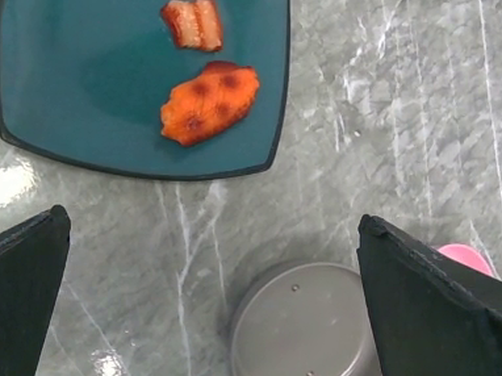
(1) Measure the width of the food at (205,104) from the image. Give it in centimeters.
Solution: about 3.7 cm
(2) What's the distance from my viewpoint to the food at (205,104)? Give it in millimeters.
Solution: about 322 mm
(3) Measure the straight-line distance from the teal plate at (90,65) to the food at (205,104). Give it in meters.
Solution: about 0.075 m
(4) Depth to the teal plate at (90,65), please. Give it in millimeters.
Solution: about 317 mm
